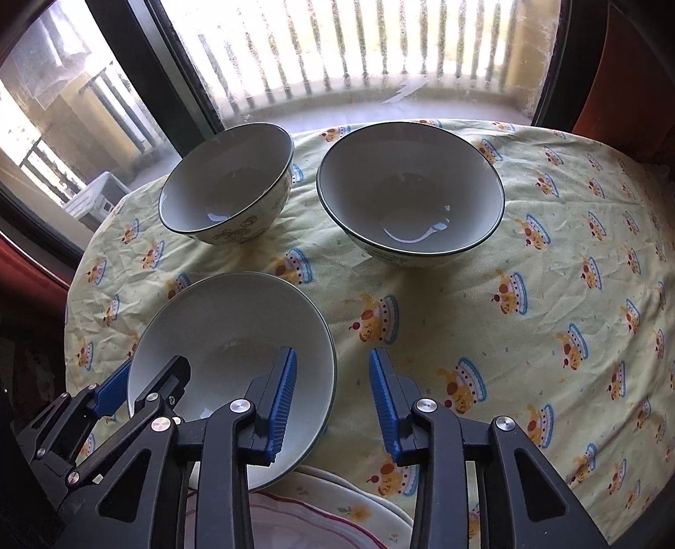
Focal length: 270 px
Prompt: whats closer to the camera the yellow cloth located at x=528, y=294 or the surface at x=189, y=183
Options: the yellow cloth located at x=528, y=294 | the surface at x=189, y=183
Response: the yellow cloth located at x=528, y=294

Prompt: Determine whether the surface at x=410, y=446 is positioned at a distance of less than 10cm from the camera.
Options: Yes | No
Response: Yes

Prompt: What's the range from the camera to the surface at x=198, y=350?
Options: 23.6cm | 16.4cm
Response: 16.4cm

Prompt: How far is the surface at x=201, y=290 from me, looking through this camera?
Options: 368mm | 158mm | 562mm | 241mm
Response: 158mm

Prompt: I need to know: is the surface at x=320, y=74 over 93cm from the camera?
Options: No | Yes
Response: No

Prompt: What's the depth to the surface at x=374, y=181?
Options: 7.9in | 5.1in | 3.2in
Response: 7.9in

